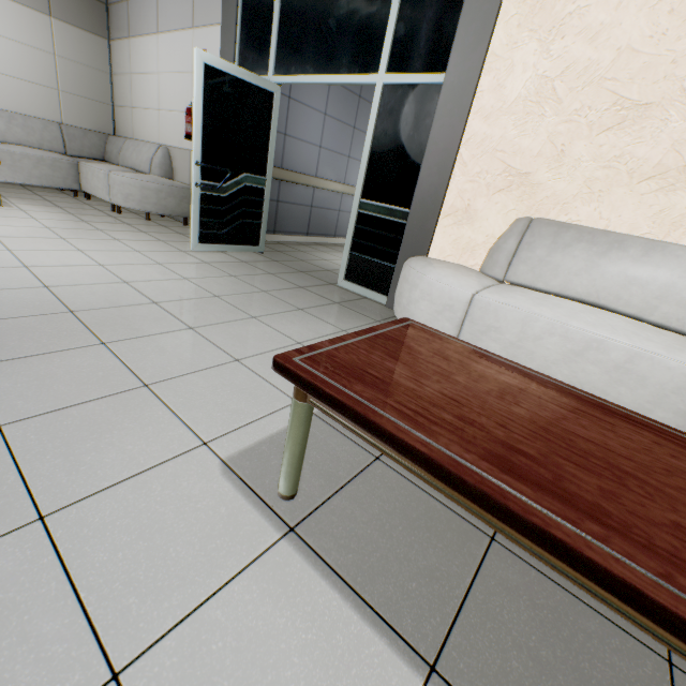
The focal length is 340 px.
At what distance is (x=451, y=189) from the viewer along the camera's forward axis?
2.98m

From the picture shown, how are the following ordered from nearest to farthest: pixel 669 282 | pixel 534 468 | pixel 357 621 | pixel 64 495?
pixel 534 468
pixel 357 621
pixel 64 495
pixel 669 282

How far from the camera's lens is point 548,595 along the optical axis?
106 cm

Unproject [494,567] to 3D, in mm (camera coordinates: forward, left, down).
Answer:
(1110, -491, 727)

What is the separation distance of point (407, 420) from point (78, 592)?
899mm

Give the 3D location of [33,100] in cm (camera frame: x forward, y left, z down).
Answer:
(571, 515, -405)

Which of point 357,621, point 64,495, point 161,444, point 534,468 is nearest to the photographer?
point 534,468

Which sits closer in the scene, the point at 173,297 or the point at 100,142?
the point at 173,297

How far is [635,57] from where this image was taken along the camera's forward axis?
2.14m

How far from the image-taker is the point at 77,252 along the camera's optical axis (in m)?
3.22

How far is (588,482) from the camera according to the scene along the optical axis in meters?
0.74

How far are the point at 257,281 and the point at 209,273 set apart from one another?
472 millimetres

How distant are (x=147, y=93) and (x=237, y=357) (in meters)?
6.24

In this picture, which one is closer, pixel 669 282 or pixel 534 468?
pixel 534 468

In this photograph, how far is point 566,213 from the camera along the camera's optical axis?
2516 millimetres

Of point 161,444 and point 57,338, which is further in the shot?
point 57,338

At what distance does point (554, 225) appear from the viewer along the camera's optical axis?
244 cm

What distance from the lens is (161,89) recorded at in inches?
215

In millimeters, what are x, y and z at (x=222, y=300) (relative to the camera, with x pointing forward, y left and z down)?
(2820, 992, -348)

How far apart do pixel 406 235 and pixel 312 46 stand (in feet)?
7.67

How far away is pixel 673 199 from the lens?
216cm

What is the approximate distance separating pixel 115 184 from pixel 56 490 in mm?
5584

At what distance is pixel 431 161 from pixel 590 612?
3.12 meters
